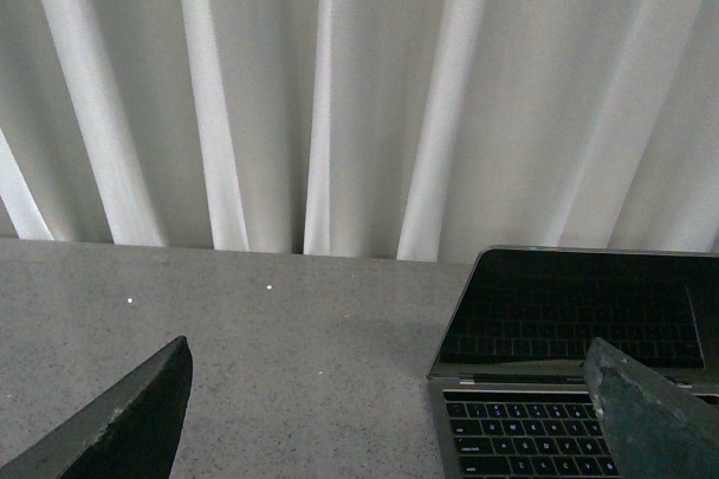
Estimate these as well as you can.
* **laptop (x, y):** (542, 439)
